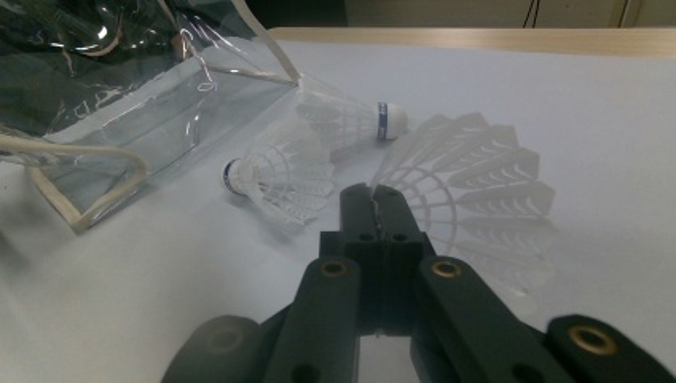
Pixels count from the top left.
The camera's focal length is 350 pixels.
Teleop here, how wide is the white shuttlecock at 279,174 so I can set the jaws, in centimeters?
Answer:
5.8 cm
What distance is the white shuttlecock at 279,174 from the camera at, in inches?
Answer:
8.6 in
